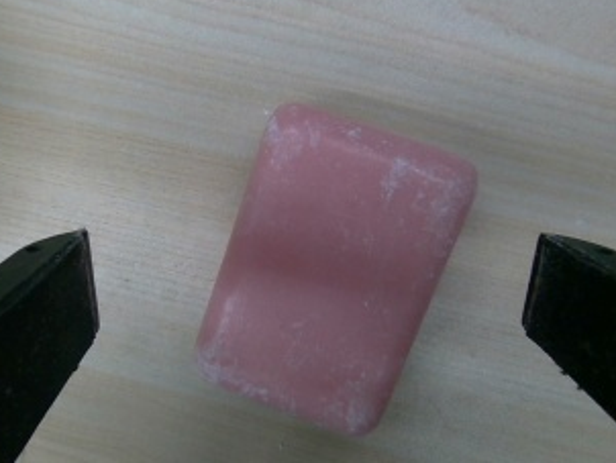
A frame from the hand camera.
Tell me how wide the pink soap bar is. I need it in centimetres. Roughly 5.2 centimetres
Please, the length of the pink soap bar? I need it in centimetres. Roughly 7.5 centimetres
